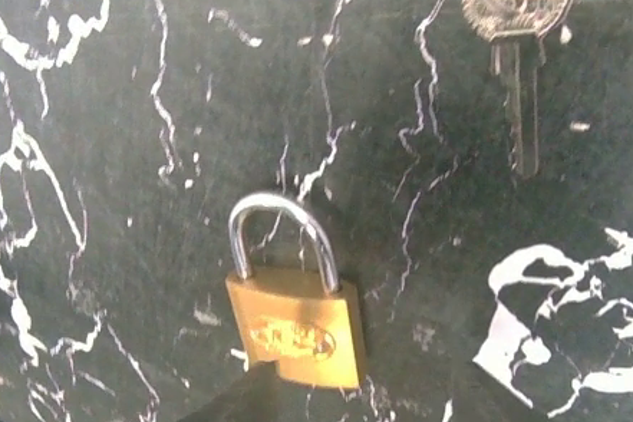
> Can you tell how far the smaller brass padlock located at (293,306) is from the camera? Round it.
16 cm
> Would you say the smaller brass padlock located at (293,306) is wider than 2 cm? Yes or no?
yes
